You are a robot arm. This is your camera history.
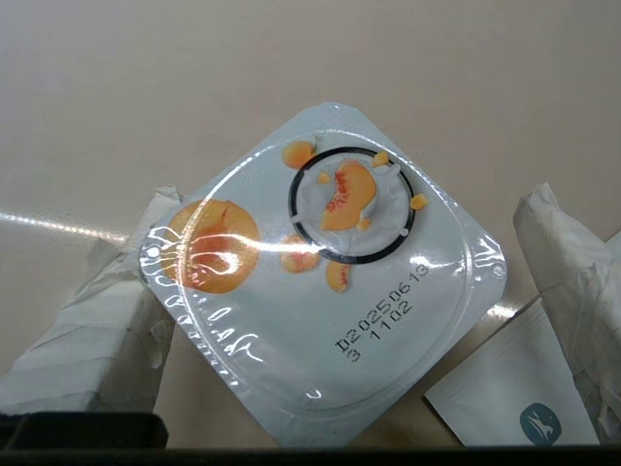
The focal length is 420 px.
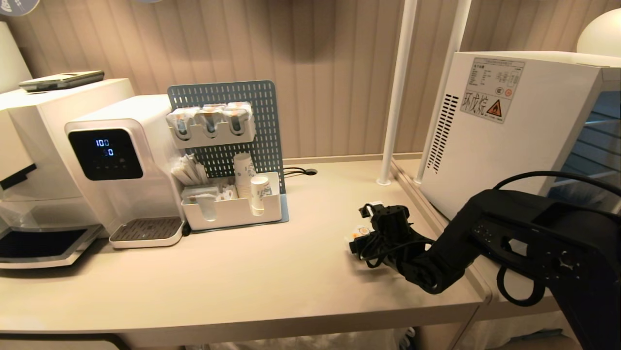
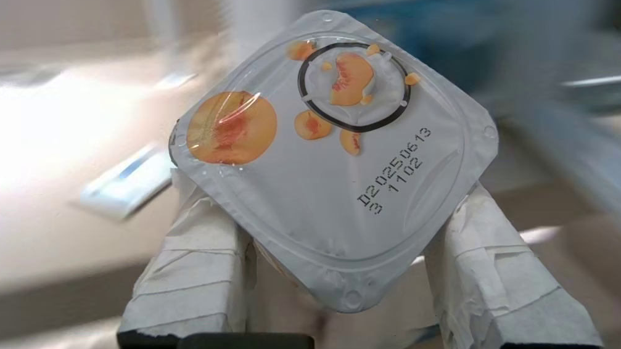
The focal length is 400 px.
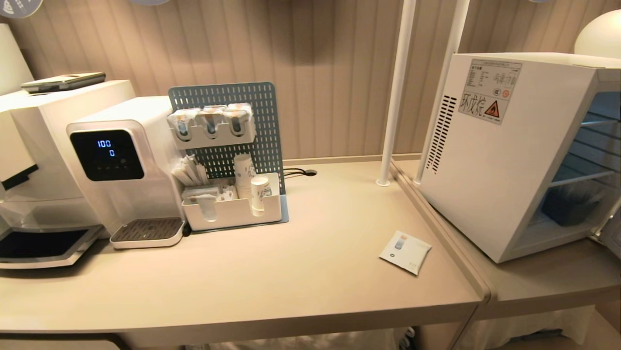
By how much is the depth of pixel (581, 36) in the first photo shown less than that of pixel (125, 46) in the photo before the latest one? 0.734 m
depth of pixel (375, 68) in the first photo around 0.181 m
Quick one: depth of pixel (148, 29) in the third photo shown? around 0.915 m
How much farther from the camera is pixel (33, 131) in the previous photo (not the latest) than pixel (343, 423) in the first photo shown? 0.548 m
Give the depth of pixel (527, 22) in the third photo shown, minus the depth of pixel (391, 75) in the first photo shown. 0.357 m
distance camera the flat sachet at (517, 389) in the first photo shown around 0.133 m
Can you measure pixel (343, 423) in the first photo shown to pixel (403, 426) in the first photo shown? around 0.063 m
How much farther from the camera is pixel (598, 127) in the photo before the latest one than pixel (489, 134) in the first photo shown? 0.303 m
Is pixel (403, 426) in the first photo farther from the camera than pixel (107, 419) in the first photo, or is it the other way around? pixel (403, 426) in the first photo
